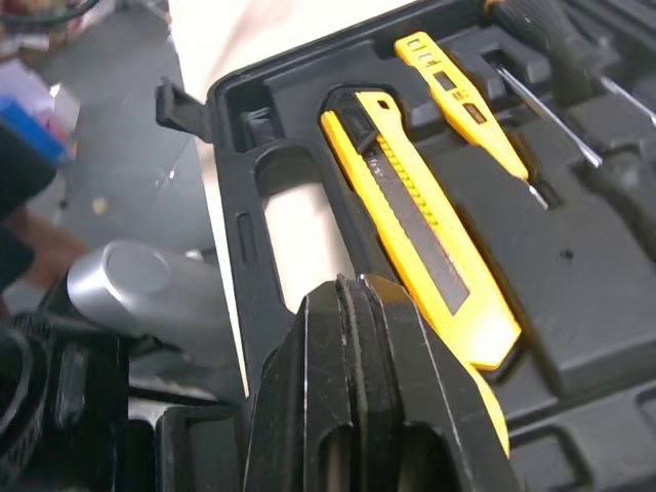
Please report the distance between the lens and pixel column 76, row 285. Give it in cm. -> around 32.3cm
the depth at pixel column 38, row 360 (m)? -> around 0.249m
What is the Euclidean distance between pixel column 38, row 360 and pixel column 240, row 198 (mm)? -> around 193mm
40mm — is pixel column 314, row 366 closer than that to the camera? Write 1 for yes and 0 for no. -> 0
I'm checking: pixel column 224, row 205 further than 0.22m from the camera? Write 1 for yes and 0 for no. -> 0
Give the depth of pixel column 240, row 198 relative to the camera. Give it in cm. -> around 16.5cm
